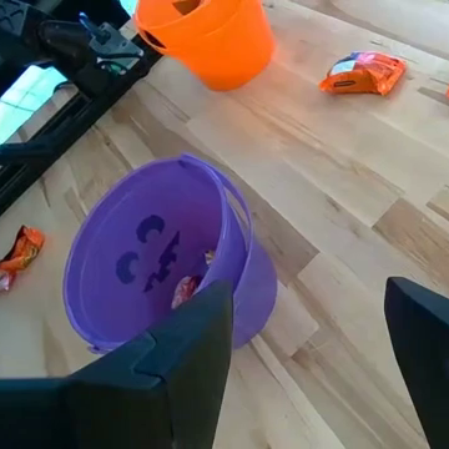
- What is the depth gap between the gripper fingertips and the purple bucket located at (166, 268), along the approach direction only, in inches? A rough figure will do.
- approx. 10in
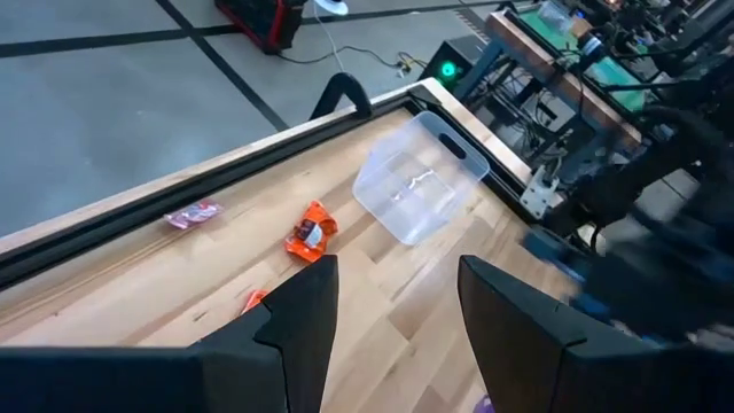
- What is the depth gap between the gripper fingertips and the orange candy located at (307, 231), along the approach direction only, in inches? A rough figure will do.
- approx. 11in
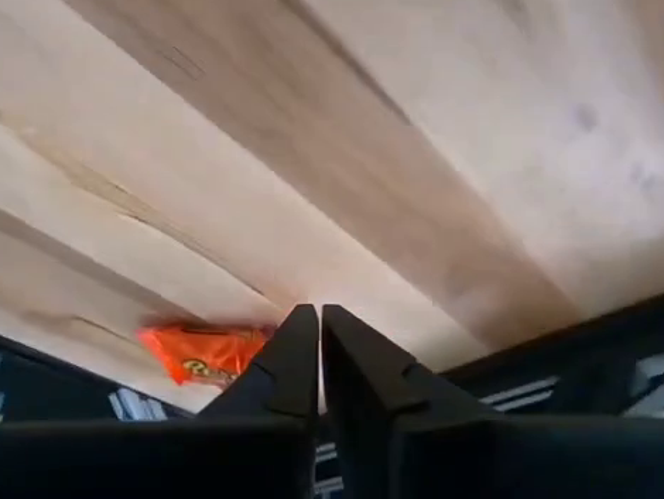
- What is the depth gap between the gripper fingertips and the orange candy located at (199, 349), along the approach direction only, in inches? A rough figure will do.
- approx. 4in
